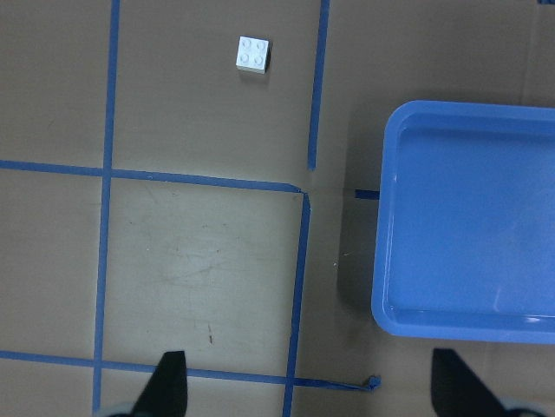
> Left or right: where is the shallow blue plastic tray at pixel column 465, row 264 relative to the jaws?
right
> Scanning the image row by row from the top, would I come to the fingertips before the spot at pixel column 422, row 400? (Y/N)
Y
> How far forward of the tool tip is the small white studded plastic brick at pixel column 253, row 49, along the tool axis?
about 27.1 cm
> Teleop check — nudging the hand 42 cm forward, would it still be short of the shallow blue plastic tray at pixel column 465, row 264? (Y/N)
N
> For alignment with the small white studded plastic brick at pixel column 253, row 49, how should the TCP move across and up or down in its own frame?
4.1 cm to the left, 19.0 cm up
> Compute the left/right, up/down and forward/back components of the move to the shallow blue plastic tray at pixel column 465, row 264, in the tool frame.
18.4 cm to the right, 3.1 cm down, 27.0 cm forward
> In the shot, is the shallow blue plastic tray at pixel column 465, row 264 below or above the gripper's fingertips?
above
